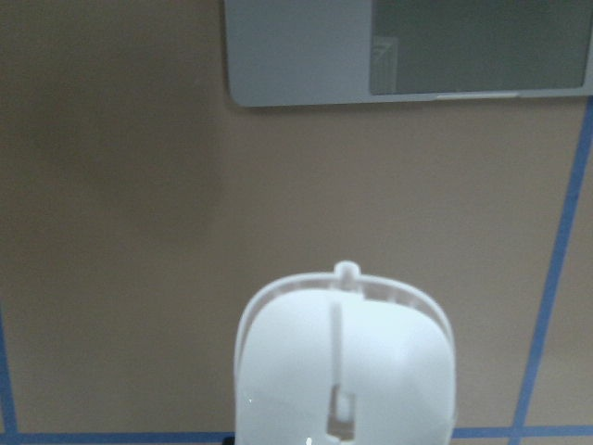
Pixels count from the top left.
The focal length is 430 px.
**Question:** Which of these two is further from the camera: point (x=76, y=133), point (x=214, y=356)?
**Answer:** point (x=214, y=356)

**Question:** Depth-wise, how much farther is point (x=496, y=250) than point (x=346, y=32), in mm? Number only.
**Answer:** 44

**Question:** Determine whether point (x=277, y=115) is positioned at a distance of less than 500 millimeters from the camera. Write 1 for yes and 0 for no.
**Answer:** 1

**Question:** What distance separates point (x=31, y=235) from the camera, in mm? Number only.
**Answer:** 273

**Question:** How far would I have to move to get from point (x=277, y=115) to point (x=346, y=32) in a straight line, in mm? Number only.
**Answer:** 61

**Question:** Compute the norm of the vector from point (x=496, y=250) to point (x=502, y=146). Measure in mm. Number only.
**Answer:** 69

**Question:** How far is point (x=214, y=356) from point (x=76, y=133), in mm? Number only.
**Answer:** 172

